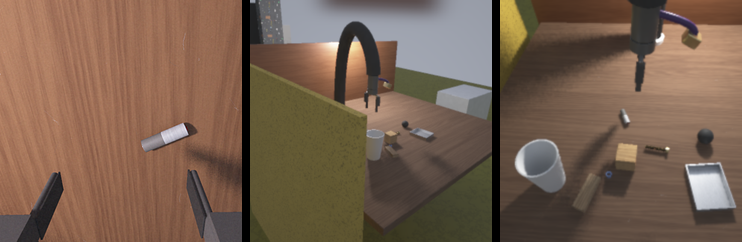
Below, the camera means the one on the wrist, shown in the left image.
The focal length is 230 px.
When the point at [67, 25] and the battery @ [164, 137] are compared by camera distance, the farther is the battery @ [164, 137].
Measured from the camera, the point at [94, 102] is 24.1cm away.
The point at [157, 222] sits 31.6cm from the camera.
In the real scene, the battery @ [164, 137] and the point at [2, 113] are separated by 17.2cm, point to point.
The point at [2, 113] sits 25.0cm from the camera.
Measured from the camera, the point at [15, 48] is 22.0cm away.
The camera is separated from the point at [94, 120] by 25.0cm.
